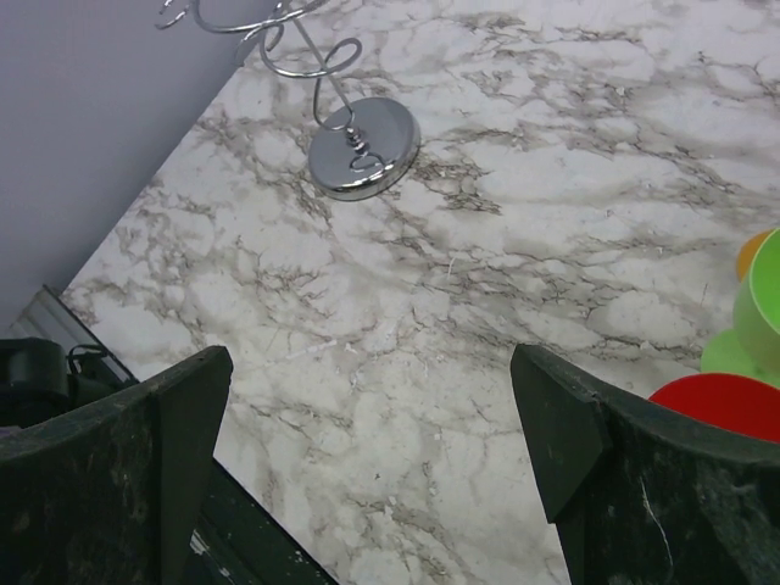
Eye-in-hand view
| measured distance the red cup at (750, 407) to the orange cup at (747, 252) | 233 millimetres |
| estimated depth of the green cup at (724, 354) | 371 millimetres |
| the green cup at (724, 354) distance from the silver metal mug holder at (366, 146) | 421 millimetres |
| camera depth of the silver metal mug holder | 577 millimetres |
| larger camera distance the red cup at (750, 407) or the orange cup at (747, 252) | the orange cup |
